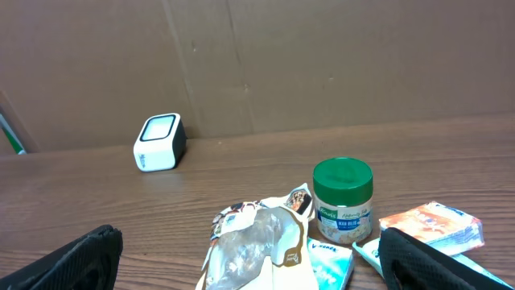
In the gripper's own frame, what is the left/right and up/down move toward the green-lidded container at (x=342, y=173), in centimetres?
right by 9.7; down by 8.1
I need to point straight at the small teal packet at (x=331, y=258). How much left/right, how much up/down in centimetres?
right by 7.7; down by 14.3
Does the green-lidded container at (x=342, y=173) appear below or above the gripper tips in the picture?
above
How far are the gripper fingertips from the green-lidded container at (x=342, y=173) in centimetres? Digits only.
22.2
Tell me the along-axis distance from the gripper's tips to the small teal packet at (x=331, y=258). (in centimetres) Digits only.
12.0
